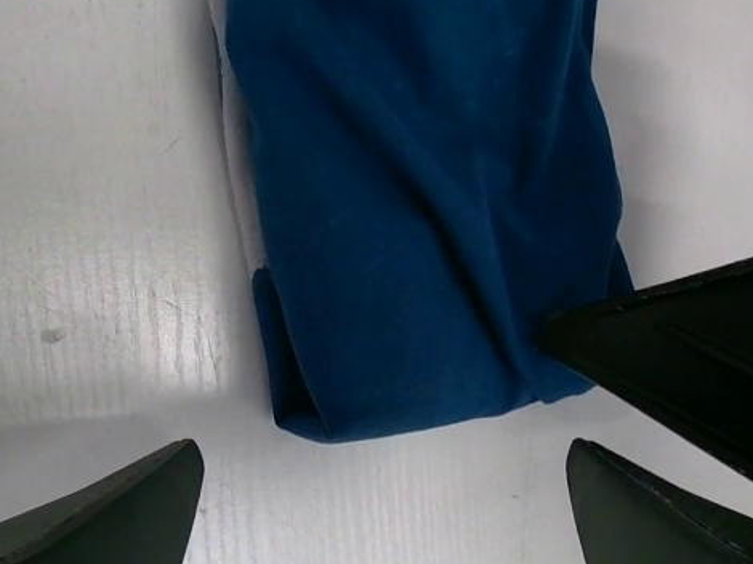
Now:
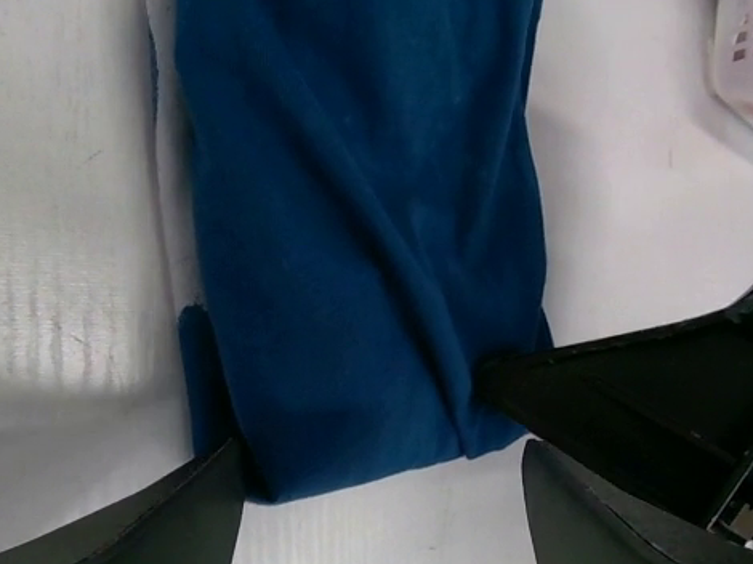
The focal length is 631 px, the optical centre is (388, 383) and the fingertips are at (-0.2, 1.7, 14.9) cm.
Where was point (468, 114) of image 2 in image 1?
[522, 65]
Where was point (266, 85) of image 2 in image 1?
[310, 60]
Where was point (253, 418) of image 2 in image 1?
[312, 365]
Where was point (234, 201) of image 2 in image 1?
[288, 168]
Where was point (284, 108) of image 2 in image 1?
[327, 79]
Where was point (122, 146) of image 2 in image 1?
[197, 131]
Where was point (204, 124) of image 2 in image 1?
[253, 102]
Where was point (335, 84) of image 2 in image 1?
[380, 51]
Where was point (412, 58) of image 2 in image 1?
[456, 16]
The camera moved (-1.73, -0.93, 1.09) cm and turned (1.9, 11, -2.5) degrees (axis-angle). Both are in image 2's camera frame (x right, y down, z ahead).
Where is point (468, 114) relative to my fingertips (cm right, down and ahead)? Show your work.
Match in image 1: (522, 65)
Lens distortion: small
Corrected for the turn = (522, 65) rotated by (-1.9, -11, 2.5) degrees = (410, 101)
Parallax in x = 410 − 468 = -58 px
Pixels from centre = 410 − 388 = 22 px
Depth = (focal length × move right − pixels from centre × move ahead) ÷ parallax = (631 × (-1.73) − 22 × 1.09) ÷ (-58) = (-1091.63 − 23.98) ÷ (-58) = -1115.61 ÷ (-58) = 19.2 cm
Right of the camera = (x − centre x) × depth ÷ focal length = (468 − 388) × 19.2 ÷ 631 = 2.4 cm
Down from the camera = (y − centre y) × depth ÷ focal length = (114 − 383) × 19.2 ÷ 631 = -8.2 cm
From the fingertips = (right, down, depth) − fingertips = (2.4, -8.2, 19.2) − (-0.2, 1.7, 14.9) = (2.6, -9.9, 4.3) cm
If I closed now, would that point be between the fingertips? no
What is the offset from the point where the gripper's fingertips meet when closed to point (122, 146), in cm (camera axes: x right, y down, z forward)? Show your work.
Match in image 1: (197, 131)
Lens distortion: small
Corrected for the turn = (197, 131) rotated by (-1.9, -11, 2.5) degrees = (70, 125)
Parallax in x = 70 − 122 = -52 px
Pixels from centre = 70 − 388 = -318 px
Depth = (focal length × move right − pixels from centre × move ahead) ÷ parallax = (631 × (-1.73) − (-318) × 1.09) ÷ (-52) = (-1091.63 − (-346.62)) ÷ (-52) = -745.01 ÷ (-52) = 14.3 cm
Right of the camera = (x − centre x) × depth ÷ focal length = (122 − 388) × 14.3 ÷ 631 = -6.0 cm
Down from the camera = (y − centre y) × depth ÷ focal length = (146 − 383) × 14.3 ÷ 631 = -5.4 cm
From the fingertips = (right, down, depth) − fingertips = (-6.0, -5.4, 14.3) − (-0.2, 1.7, 14.9) = (-5.8, -7.1, -0.6) cm
If I closed now, would that point be between the fingertips? no
